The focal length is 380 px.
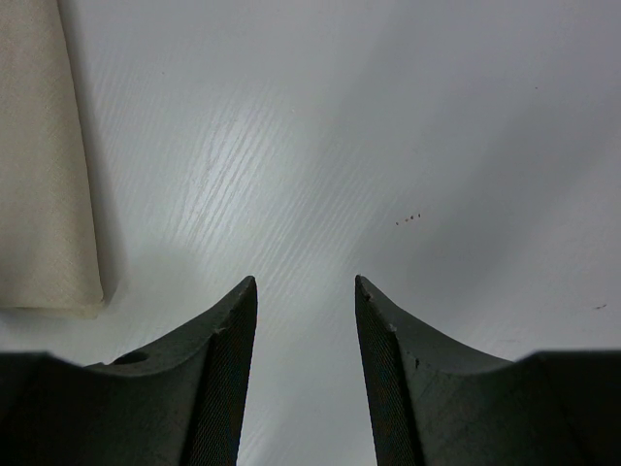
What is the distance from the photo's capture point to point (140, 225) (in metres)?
0.235

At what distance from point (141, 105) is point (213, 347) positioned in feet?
0.597

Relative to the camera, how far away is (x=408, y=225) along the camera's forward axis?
0.654 ft

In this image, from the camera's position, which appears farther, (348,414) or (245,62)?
(348,414)

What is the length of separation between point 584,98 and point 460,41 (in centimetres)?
6.2

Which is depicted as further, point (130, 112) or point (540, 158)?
point (130, 112)

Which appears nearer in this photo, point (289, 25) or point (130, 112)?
point (289, 25)

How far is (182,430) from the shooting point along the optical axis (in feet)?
0.216

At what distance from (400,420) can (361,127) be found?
5.80 inches

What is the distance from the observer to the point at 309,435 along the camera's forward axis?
0.238 meters

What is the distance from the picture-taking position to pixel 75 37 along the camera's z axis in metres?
0.219

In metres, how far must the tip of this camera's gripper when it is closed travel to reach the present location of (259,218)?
0.078

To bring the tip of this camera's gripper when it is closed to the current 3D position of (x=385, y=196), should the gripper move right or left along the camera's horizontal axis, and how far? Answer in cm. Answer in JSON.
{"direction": "right", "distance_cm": 4.2}

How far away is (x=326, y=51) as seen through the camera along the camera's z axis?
19.2cm

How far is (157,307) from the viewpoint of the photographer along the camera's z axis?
0.243m

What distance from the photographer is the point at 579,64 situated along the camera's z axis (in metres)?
0.169

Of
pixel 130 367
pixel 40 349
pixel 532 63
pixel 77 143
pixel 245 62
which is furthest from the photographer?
pixel 40 349

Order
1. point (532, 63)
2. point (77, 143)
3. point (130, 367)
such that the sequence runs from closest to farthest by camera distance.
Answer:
1. point (130, 367)
2. point (532, 63)
3. point (77, 143)

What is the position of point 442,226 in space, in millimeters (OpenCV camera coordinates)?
(69, -4, 196)

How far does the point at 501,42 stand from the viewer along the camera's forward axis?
0.572 ft

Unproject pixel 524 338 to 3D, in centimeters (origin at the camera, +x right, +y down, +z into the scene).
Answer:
(11.4, 5.5, 19.8)

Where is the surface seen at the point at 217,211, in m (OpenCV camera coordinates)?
(-0.053, -0.013, 0.221)

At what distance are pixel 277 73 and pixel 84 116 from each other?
0.123 metres

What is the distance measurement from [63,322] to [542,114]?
318 mm

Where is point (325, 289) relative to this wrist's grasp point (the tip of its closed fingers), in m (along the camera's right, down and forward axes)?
(0.011, 0.011, 0.067)

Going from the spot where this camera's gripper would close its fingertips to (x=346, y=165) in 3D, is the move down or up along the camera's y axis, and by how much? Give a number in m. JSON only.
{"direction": "up", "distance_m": 0.057}

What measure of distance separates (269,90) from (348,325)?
137 millimetres
